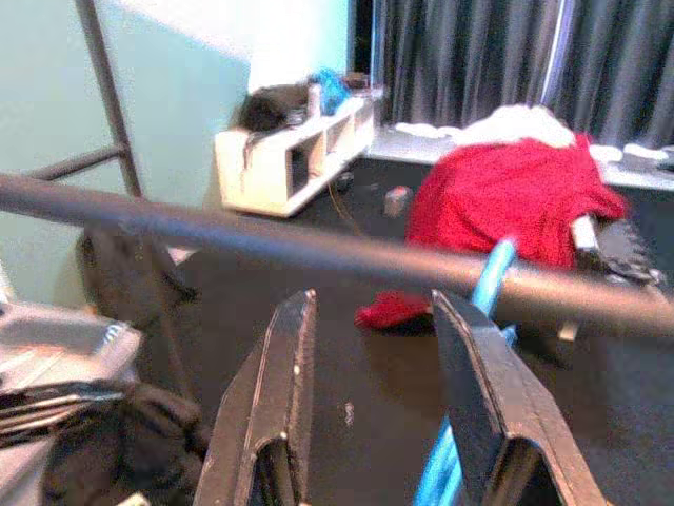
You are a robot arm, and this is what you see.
The distance from the camera to pixel <281, 444> comes out to 67 millimeters.
By my estimate, pixel <47, 370> is 888 millimeters from the camera.
The distance separating pixel <281, 444> and pixel <460, 336> is roughly 42 millimeters.
Looking at pixel <460, 336> and pixel <212, 467>, the one further back is pixel <460, 336>.
